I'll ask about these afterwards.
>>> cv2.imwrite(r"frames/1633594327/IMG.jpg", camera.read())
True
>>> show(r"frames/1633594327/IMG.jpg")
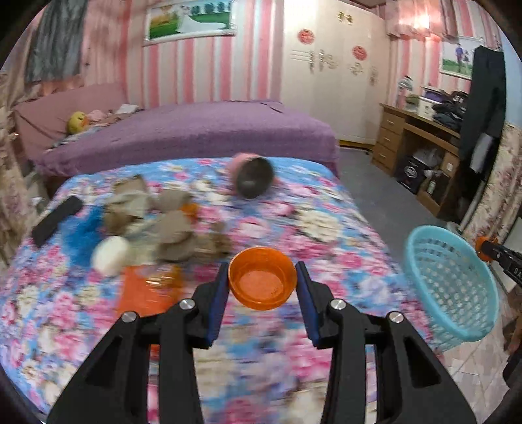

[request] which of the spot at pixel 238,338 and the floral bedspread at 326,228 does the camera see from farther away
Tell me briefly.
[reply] Probably the floral bedspread at 326,228.
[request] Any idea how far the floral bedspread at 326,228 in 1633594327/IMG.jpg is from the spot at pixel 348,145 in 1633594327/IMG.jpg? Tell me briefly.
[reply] 263.7 centimeters
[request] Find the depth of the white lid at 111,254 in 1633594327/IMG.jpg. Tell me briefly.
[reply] 20.0 centimeters.
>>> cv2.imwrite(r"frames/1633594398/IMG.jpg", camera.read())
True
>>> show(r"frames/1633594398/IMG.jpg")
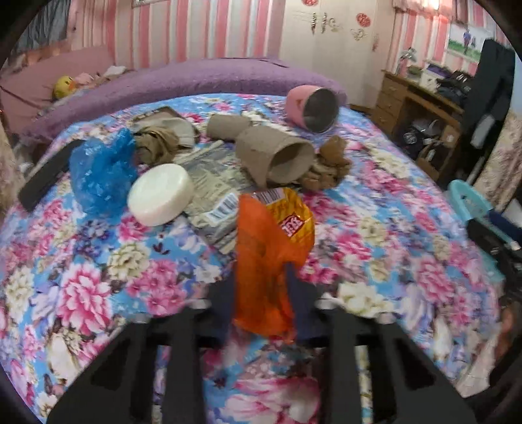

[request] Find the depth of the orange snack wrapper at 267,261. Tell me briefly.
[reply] Maybe 10.8 centimeters.
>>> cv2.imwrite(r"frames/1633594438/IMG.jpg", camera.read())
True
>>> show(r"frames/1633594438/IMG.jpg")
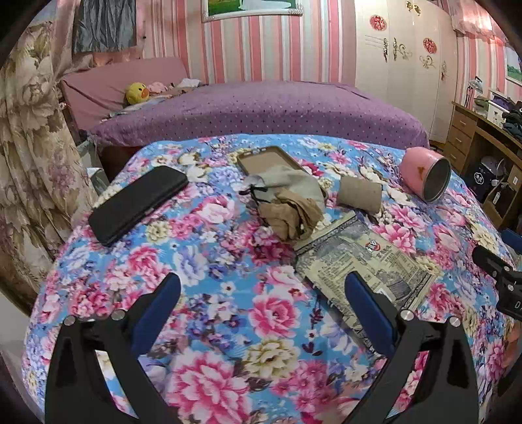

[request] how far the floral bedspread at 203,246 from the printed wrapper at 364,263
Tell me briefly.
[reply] Around 15.4 centimeters.
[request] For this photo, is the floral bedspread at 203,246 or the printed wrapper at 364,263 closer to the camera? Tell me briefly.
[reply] It looks like the printed wrapper is nearer.
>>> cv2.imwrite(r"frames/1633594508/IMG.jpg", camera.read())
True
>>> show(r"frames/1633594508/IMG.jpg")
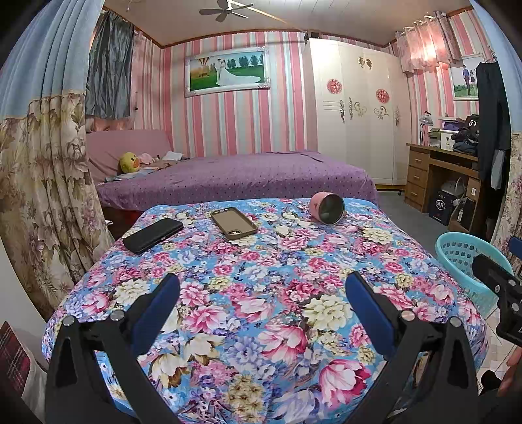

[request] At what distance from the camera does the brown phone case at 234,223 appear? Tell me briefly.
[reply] Maybe 49.9 centimeters.
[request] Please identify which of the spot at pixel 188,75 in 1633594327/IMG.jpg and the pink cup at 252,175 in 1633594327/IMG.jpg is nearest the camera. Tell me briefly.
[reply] I'd say the pink cup at 252,175 in 1633594327/IMG.jpg.
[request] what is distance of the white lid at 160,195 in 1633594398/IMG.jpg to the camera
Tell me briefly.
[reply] It's about 14.4 centimeters away.
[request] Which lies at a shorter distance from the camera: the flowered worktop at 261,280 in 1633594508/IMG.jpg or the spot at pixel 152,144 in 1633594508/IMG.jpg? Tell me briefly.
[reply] Looks like the flowered worktop at 261,280 in 1633594508/IMG.jpg.
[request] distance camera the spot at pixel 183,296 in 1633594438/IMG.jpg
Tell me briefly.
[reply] Maybe 15.2 centimeters.
